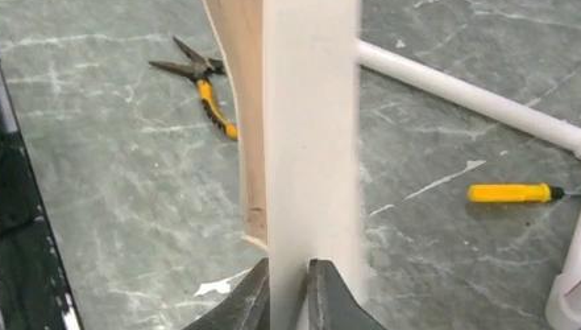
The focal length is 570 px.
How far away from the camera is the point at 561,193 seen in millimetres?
571

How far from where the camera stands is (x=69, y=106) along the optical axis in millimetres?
651

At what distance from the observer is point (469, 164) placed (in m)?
0.60

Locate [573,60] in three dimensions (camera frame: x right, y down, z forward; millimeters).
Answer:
(337, -124, 670)

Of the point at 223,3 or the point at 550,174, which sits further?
the point at 550,174

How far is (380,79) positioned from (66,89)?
1.168ft

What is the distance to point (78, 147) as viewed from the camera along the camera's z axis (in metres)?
0.62

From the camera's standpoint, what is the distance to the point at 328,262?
14.7 cm

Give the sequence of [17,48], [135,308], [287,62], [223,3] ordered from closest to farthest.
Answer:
1. [287,62]
2. [223,3]
3. [135,308]
4. [17,48]

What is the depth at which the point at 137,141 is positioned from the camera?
62.4 cm

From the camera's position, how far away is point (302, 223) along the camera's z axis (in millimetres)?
145

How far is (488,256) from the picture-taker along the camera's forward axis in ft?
1.79

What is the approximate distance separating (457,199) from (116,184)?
1.155 ft

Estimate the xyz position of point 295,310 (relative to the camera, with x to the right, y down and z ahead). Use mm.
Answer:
(1, 37, 142)

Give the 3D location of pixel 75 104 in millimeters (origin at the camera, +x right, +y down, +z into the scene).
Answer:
(-238, -66, 651)

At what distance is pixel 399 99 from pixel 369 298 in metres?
0.24

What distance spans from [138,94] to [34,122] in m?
0.12

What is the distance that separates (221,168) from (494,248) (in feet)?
0.95

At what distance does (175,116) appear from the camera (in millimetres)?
639

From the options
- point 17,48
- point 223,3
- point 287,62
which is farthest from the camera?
point 17,48

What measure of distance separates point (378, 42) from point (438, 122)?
0.13 m

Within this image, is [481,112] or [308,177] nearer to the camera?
[308,177]

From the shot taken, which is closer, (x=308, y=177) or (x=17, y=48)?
(x=308, y=177)
